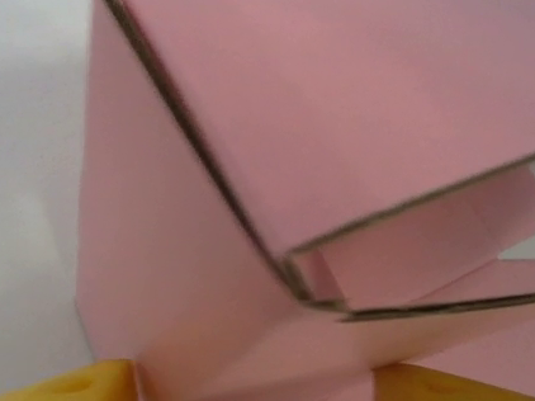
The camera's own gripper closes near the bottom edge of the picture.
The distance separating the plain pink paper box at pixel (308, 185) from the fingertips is 55 millimeters.
